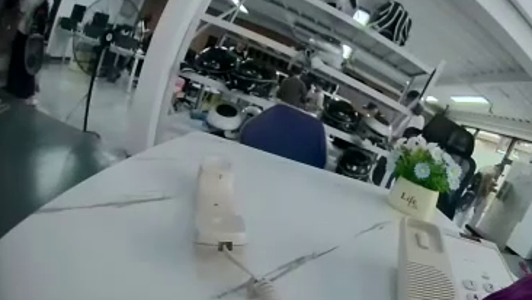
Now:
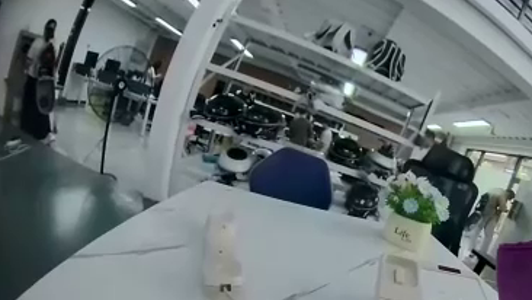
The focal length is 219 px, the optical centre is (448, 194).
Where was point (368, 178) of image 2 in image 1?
[362, 144]
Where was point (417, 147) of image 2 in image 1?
[416, 117]
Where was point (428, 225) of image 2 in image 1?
[435, 192]
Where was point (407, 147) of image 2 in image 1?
[405, 116]
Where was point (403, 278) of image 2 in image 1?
[427, 243]
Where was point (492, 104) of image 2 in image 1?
[493, 81]
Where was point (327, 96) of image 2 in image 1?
[326, 55]
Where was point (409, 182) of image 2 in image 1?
[419, 147]
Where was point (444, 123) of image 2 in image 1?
[441, 96]
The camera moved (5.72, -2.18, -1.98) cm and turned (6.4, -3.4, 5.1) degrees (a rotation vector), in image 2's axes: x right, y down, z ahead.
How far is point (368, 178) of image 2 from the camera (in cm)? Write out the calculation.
In image 1: (362, 144)
Lens distortion: small
Without the rotation = (362, 144) rotated by (-6.4, 3.4, -5.1) degrees = (375, 177)
Disparity in x = 375 − 368 = 7 px, too small to triangulate
Depth ≈ 181.8 cm
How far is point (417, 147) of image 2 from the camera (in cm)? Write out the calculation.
In image 1: (416, 117)
Lens distortion: small
Without the rotation = (416, 117) rotated by (-6.4, 3.4, -5.1) degrees = (425, 146)
Disparity in x = 425 − 417 = 8 px, too small to triangulate
Depth ≈ 197.4 cm
